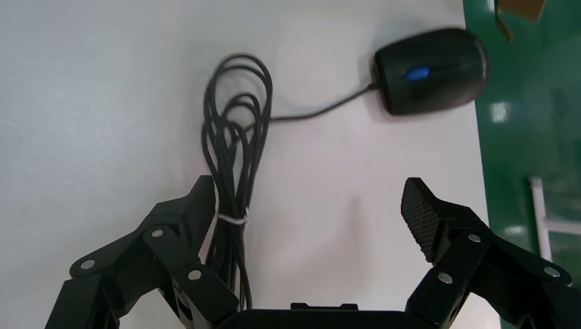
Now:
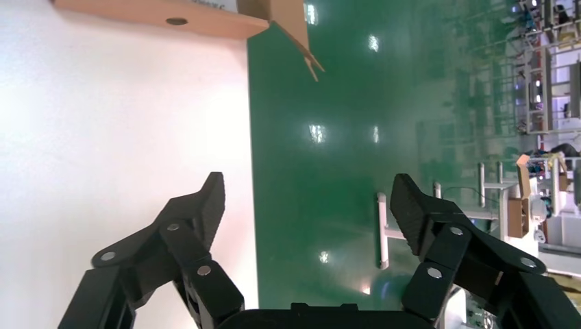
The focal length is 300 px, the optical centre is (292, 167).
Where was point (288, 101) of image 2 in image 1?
hidden
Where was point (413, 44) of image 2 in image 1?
out of view
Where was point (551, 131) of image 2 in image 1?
out of view
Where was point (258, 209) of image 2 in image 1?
hidden
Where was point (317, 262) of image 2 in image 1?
hidden
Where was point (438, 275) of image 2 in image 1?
on the gripper
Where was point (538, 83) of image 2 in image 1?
out of view
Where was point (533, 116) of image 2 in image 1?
out of view
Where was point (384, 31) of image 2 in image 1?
out of view
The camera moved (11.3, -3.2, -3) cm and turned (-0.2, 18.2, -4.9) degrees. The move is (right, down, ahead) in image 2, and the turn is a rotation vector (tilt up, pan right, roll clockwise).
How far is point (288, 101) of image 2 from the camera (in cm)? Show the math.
Match in image 1: hidden, so can't triangulate
Estimated depth ≈ 113.9 cm
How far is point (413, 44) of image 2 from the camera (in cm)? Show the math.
Match in image 1: out of view, so can't triangulate
Estimated depth ≈ 182.1 cm
